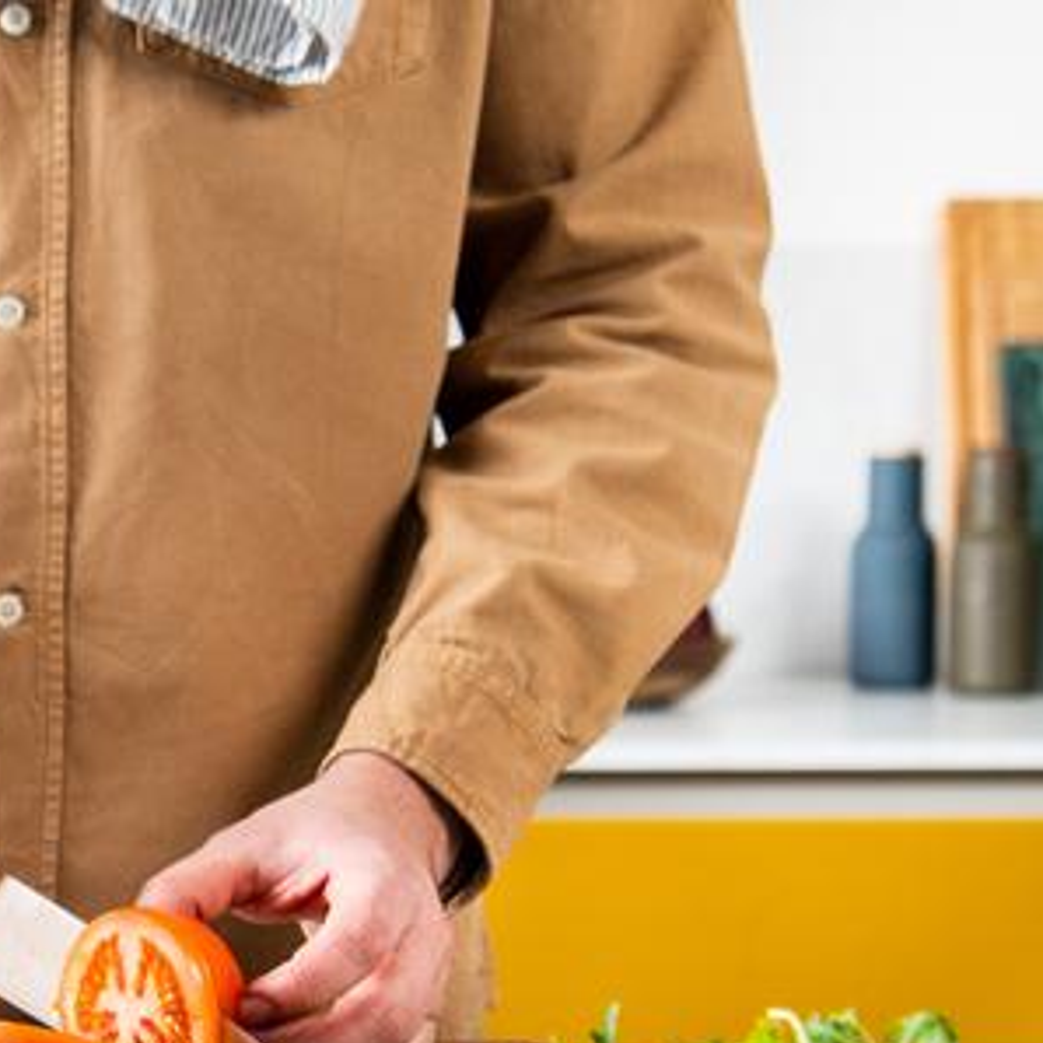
<question>Give me the depth of the kitchen knife near x=22, y=943.</question>
<answer>2.00 m</answer>
<question>Now determine: the spot at x=1020, y=778 or the spot at x=82, y=470, which is farther from the camera?</question>
<answer>The spot at x=1020, y=778</answer>
<question>At what distance from the camera does the dark pepper shaker near x=992, y=582 appear?</question>
<answer>3.27 m</answer>
<question>camera to the spot at x=869, y=908 distance pls</question>
<answer>2.99 m</answer>
<question>What distance separates the kitchen knife near x=22, y=943 from the dark pepper shaker near x=992, y=582?</question>
<answer>1.42 m</answer>
<question>what is distance of the spot at x=971, y=320 to the camera</question>
<answer>3.37 m</answer>
<question>Using depth, how far is the spot at x=82, y=470 from the spot at x=869, y=908?</question>
<answer>1.00 m</answer>
